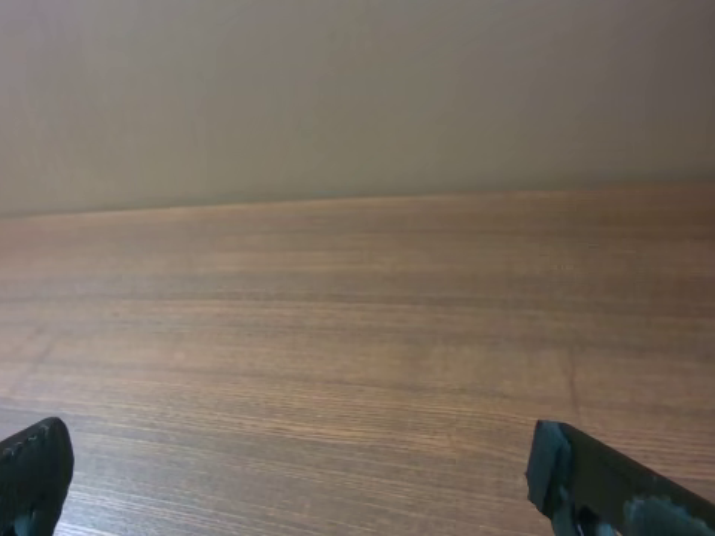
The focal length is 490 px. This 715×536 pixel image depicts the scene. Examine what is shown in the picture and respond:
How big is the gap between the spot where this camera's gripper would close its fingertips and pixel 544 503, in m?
0.046

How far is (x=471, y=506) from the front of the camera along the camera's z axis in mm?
267

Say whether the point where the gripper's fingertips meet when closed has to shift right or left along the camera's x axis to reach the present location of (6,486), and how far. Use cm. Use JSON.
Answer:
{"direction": "left", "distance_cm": 4.4}

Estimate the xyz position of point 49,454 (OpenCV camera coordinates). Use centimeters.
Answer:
(-5.5, 3.4, 8.1)

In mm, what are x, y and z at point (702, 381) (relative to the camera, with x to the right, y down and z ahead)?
(215, 72, 325)

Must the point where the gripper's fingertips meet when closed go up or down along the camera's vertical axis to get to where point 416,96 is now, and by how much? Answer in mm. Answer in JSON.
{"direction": "up", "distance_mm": 236}

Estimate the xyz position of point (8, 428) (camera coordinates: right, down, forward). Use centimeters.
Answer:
(-27.0, 12.4, 34.6)

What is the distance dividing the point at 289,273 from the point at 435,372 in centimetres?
20.3

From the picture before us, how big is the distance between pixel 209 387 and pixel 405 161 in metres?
0.383

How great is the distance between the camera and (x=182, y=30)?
1.859 ft

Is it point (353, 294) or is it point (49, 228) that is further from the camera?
point (49, 228)

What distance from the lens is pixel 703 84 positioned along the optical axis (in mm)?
530

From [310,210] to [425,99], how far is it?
0.631ft

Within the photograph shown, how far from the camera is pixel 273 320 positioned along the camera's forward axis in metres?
0.429

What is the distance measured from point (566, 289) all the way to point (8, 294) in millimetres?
597

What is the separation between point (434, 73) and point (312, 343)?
34.7cm

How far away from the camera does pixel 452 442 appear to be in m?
0.303

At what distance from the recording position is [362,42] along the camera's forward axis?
21.62 inches

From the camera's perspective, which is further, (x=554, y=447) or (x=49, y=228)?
(x=49, y=228)

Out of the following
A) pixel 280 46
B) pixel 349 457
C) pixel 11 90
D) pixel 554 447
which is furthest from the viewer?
pixel 11 90

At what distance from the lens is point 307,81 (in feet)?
1.906

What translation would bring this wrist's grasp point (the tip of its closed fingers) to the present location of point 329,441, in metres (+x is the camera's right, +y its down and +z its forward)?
(-0.008, 0.077, 0.218)

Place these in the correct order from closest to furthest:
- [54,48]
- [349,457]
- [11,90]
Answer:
[349,457]
[54,48]
[11,90]

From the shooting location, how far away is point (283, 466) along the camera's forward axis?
0.977 feet

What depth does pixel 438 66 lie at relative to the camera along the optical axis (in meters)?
0.553

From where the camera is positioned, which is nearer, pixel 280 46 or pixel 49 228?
pixel 280 46

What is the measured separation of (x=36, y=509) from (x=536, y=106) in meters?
0.591
